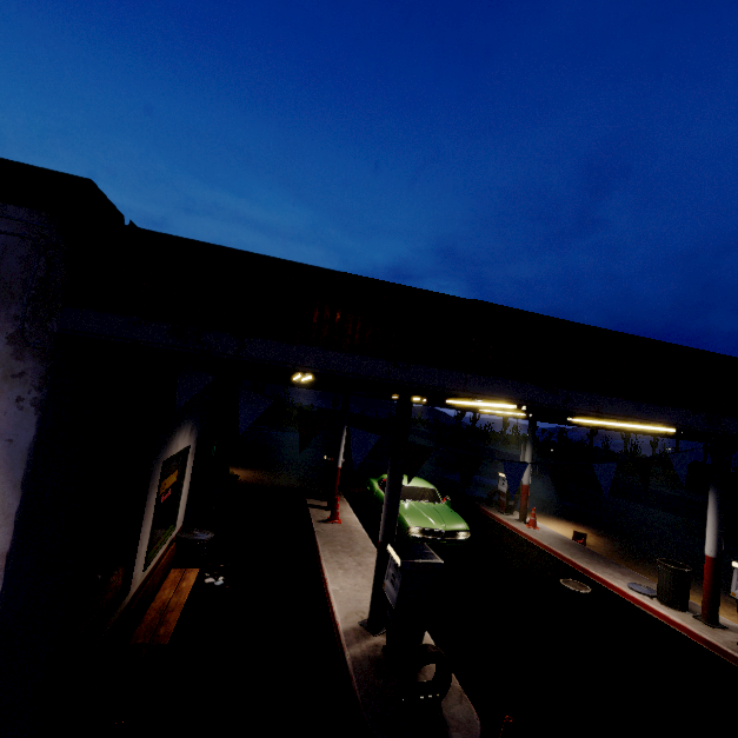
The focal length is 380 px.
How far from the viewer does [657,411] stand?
3.67 m

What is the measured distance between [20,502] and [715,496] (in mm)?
11439

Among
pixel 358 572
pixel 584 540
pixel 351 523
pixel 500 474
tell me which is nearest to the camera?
pixel 358 572

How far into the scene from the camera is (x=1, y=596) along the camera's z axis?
2.37 metres

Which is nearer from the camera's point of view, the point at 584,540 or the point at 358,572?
the point at 358,572

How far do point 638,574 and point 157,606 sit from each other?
11.7m

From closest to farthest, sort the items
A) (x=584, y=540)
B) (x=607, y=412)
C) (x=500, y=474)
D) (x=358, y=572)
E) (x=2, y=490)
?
(x=2, y=490)
(x=607, y=412)
(x=358, y=572)
(x=584, y=540)
(x=500, y=474)

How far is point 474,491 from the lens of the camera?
19.5 meters

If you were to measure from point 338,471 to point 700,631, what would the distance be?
922cm

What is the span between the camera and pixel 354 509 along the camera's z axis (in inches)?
526

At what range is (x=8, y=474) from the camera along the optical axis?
7.91 feet

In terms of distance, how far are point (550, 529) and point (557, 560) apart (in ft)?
9.13

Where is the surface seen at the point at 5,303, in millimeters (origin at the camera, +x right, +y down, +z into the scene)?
(-2372, -428, 2456)

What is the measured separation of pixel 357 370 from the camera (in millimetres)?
2984

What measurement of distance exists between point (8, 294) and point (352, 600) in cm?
679

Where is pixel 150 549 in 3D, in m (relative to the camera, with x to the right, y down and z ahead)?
(-3.40, 2.81, 5.84)

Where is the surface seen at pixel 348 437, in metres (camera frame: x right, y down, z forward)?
(-2.28, 7.87, 43.17)

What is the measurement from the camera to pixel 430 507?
1103 cm

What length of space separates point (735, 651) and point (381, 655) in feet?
22.5

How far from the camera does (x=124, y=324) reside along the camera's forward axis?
2613 mm

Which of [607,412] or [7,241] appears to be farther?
[607,412]

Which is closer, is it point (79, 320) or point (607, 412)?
point (79, 320)

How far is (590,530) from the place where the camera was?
14.5 m
